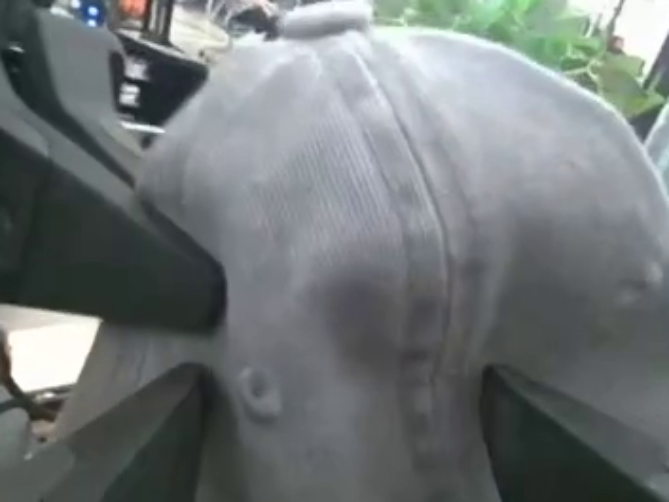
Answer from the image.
I need to move sideways to line up with the grey hat near (414, 192), and the move is 1.0 centimetres right.
